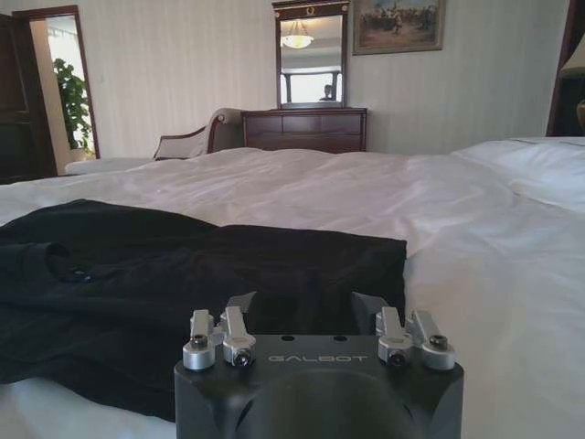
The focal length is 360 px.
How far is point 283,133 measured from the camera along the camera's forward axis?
129.60 inches

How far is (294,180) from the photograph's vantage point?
0.902m

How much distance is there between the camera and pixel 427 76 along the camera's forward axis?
329.1 centimetres

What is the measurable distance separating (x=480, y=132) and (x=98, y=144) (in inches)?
168.86

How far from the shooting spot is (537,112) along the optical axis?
3.131m

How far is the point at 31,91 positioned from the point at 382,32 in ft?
13.888

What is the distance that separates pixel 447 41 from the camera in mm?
3175

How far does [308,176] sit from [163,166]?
0.469 m

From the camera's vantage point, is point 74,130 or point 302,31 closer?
point 302,31

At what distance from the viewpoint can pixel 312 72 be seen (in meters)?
3.511

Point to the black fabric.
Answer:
[182,275]

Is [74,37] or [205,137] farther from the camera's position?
[74,37]

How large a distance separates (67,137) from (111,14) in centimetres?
189.6

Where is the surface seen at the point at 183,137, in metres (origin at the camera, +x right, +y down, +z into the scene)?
(-1.167, -0.949, 3.958)

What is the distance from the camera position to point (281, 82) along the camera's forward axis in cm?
357.9

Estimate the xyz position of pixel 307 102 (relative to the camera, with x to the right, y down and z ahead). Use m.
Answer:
(0.192, -1.212, 3.600)

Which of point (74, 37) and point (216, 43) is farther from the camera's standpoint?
point (74, 37)

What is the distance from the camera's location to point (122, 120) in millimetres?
4230
